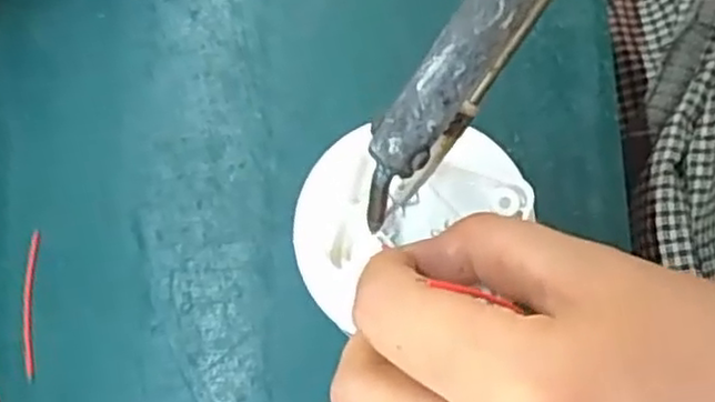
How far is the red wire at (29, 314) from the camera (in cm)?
27.8
